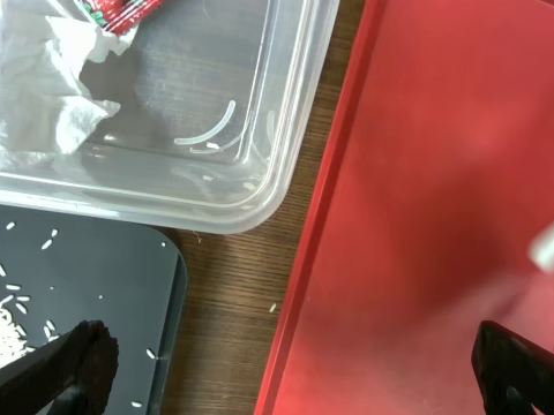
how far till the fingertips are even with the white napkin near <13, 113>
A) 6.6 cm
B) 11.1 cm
B) 11.1 cm
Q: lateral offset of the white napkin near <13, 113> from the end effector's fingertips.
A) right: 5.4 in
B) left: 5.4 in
B) left: 5.4 in
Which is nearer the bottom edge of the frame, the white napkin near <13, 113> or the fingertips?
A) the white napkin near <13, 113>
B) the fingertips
B) the fingertips
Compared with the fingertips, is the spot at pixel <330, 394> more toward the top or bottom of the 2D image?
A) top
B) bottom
B) bottom
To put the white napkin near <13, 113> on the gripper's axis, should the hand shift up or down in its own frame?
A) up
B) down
A) up
